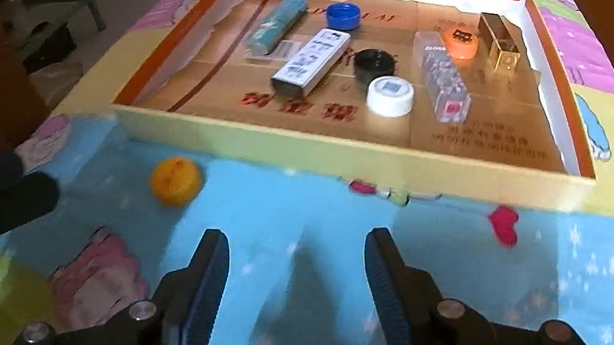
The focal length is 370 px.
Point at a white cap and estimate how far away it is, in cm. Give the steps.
Location: (389, 94)
Edges: (366, 94), (413, 99)
Apparent size = sqrt((413 - 366)**2 + (99 - 94)**2) = 47 px
Real size ~ 3.0 cm
Distance from the camera = focal length * real size / apparent size = 370 * 3.0 / 47 = 23.6 cm
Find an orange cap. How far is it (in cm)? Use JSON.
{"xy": [461, 42], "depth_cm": 26.6}
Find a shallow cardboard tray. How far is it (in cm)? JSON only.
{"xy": [340, 150], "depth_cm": 19.1}
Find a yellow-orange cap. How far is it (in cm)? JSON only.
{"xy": [175, 180], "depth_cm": 20.6}
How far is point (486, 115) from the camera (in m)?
0.228
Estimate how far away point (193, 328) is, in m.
0.075
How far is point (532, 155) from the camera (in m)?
0.198
